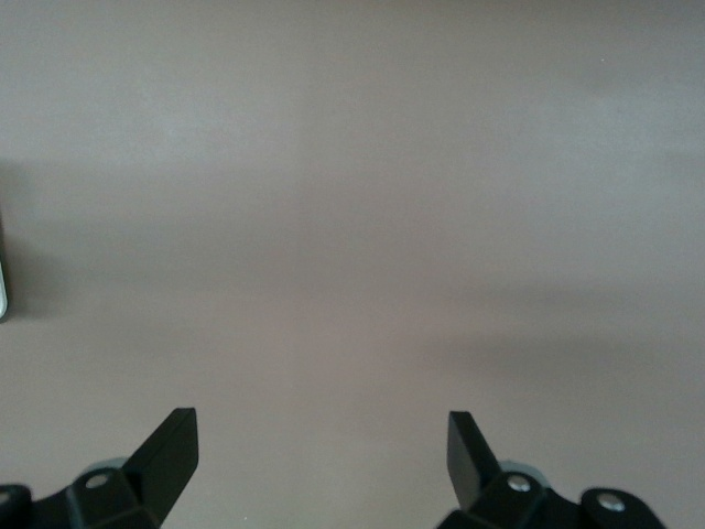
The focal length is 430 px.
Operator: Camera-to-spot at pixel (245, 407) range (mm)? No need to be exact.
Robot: 596 mm
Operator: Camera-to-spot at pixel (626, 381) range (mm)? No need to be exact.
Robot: 572 mm
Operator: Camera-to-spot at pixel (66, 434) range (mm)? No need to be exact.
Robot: 612 mm
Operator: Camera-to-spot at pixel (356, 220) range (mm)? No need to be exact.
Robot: 544 mm
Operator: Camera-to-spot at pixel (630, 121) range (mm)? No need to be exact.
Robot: 512 mm
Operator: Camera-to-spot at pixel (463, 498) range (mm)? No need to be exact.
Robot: 130 mm
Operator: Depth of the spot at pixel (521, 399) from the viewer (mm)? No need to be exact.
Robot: 581 mm
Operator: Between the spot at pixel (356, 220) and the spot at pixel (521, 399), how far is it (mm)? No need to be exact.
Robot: 332 mm
